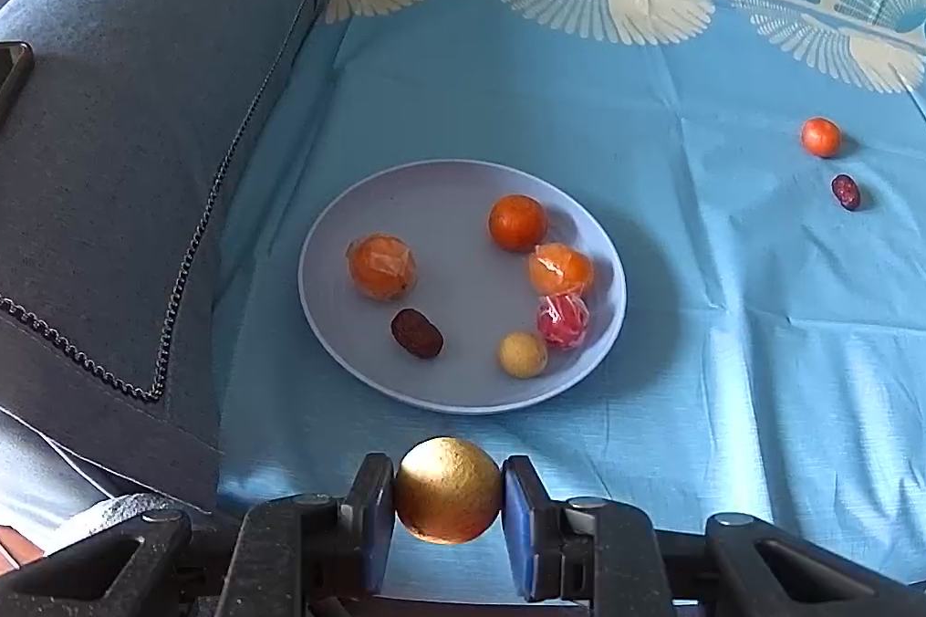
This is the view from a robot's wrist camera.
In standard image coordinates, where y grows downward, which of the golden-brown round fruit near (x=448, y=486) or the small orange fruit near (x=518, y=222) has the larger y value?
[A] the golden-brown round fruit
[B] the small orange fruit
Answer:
A
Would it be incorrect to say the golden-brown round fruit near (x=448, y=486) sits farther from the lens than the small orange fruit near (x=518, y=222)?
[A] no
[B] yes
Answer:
B
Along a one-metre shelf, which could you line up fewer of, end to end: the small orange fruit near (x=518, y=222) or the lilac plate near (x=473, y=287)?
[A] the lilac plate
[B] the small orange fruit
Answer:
A
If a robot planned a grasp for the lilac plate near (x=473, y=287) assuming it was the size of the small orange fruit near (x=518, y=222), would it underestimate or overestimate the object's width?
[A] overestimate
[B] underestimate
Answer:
B
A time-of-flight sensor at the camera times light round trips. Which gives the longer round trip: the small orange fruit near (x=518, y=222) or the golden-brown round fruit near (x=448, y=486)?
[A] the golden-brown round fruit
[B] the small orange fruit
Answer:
B
